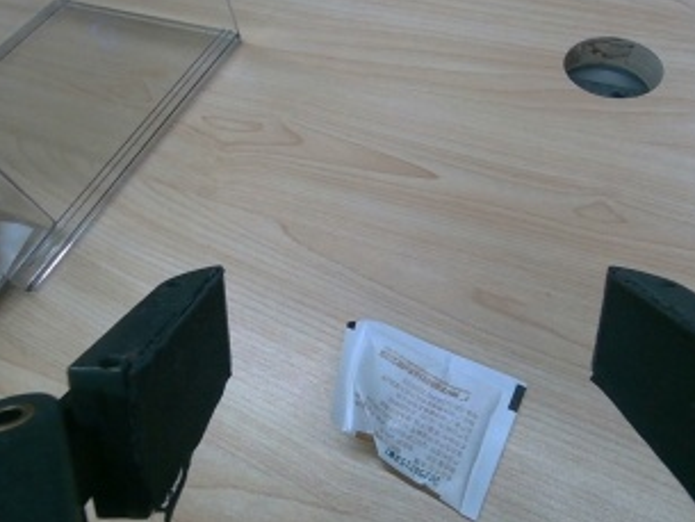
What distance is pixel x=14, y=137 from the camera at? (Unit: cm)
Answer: It's roughly 28.2 centimetres from the lens.
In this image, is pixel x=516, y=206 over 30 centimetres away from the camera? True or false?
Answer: False
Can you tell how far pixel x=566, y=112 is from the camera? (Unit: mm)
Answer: It's roughly 242 millimetres from the lens.
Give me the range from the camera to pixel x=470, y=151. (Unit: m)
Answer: The camera is 0.237 metres from pixel x=470, y=151.
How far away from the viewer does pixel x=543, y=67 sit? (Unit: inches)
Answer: About 10.3 inches from the camera.
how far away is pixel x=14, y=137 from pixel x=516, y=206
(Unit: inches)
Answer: Approximately 10.7 inches.
